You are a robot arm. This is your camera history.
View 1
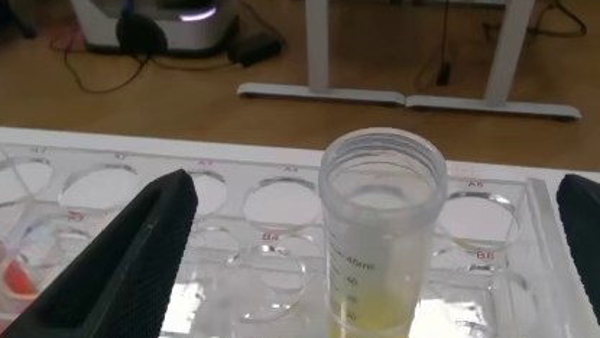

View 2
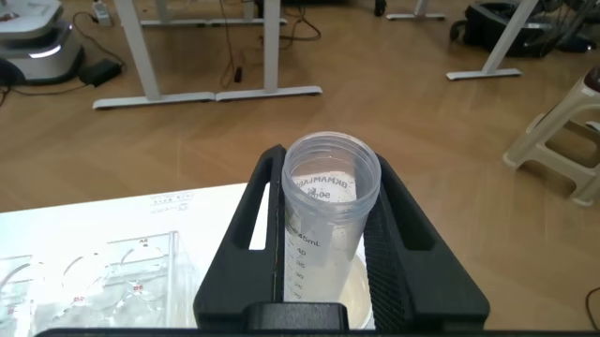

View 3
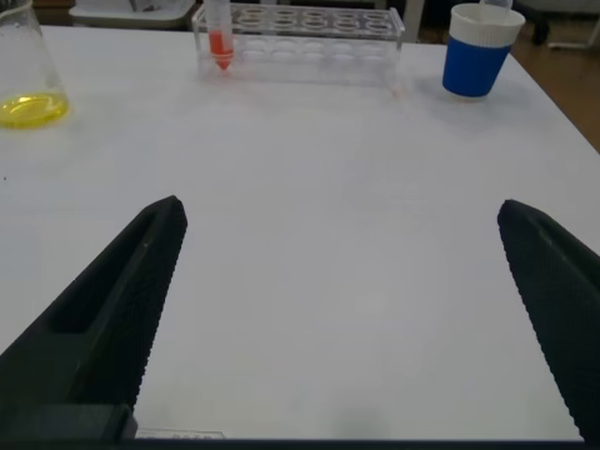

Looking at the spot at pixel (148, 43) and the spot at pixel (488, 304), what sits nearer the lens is the spot at pixel (488, 304).
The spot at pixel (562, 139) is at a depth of 431 mm.
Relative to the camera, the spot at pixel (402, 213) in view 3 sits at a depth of 341 mm.
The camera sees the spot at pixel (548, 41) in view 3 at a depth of 2736 mm.
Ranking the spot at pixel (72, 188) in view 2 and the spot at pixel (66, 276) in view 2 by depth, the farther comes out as the spot at pixel (72, 188) in view 2.
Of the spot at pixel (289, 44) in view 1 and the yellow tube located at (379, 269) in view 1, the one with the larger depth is the spot at pixel (289, 44) in view 1.
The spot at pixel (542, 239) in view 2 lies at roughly 1214 mm from the camera.
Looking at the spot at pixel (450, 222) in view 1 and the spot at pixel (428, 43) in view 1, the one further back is the spot at pixel (428, 43) in view 1.
